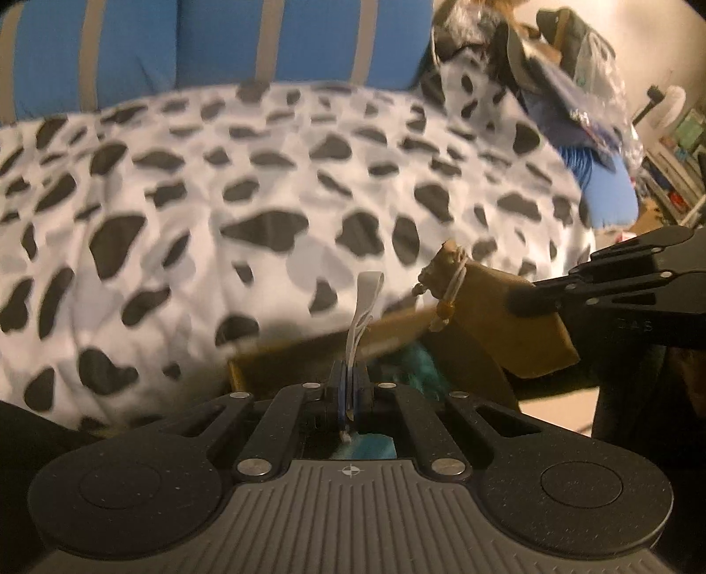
What's the camera's distance to the spot at (95, 430)? Answer: ~27.4 centimetres
Using depth, how far is the spot at (131, 307) from the spot at (315, 300)? Answer: ~19.7 centimetres
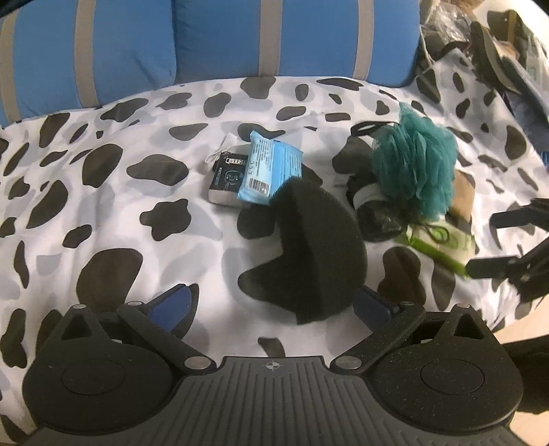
What's the camera's distance to the spot at (394, 335)? Answer: ~6.9 centimetres
Using depth, how far is the spot at (301, 71) from the spot at (479, 303)? Answer: ~53.9 centimetres
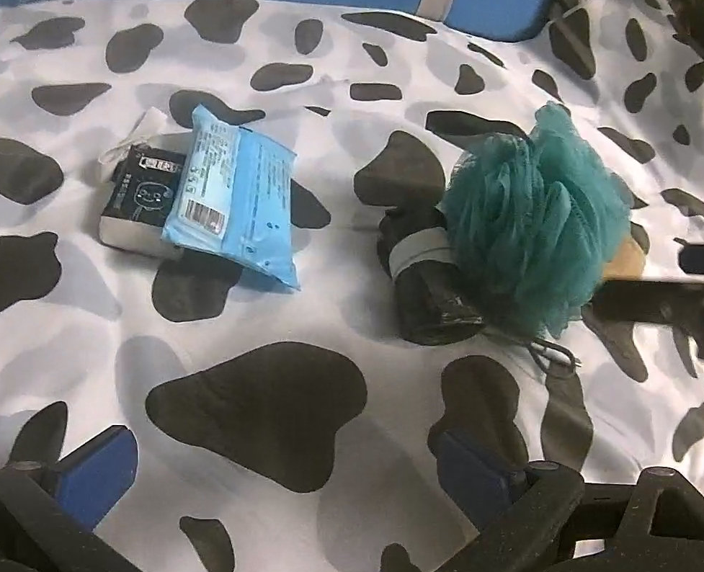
What's the camera's distance to the spot at (229, 421)? Answer: ~23.4 centimetres
Using depth, how far is the spot at (434, 171) from the spot at (305, 246)? Answer: ~13.4 centimetres
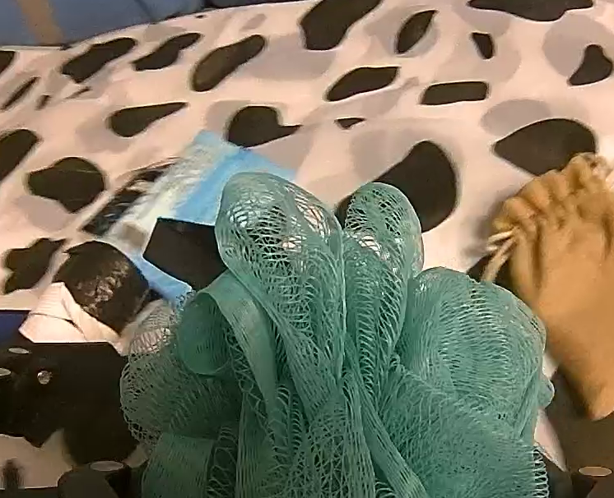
What's the camera's distance to the spot at (86, 132)? Answer: ~50.4 centimetres
Using depth, how far is the spot at (545, 210) from the spot at (96, 191)? Answer: ~33.5 centimetres
